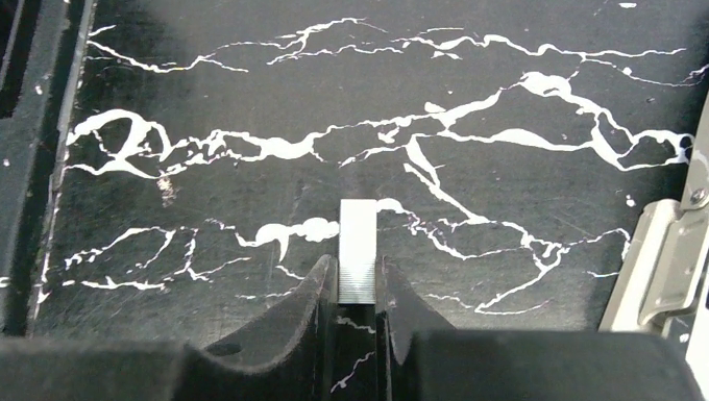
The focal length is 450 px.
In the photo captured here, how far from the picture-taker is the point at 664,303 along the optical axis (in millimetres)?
132

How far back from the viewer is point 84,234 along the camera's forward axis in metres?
0.158

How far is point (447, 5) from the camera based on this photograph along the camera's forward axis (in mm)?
197

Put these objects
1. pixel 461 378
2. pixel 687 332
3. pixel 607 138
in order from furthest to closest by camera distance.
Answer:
pixel 607 138 → pixel 687 332 → pixel 461 378

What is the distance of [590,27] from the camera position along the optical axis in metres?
0.195

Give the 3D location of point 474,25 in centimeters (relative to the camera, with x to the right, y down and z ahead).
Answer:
(5.2, -7.5, 19.3)

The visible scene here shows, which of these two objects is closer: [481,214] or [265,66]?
[481,214]

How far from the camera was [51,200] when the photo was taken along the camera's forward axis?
0.163 metres

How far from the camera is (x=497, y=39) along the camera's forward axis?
19.1 cm

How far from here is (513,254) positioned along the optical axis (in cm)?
15.7

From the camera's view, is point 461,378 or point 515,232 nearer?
point 461,378

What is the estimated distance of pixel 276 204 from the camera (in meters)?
0.163

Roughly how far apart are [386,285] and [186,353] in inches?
3.05

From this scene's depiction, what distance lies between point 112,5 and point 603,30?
21.0 centimetres

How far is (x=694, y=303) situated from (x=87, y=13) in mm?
244

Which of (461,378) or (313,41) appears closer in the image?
(461,378)

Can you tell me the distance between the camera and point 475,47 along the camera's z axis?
7.45 inches

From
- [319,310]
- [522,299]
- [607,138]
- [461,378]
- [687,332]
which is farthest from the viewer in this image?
[607,138]

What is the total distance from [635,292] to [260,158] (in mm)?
138

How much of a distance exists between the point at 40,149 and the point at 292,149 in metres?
0.092

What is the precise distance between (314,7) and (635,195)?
150 millimetres

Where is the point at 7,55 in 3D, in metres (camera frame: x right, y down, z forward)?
(-0.134, -0.056, 0.183)

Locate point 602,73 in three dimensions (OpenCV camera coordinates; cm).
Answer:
(10.5, -5.4, 18.6)
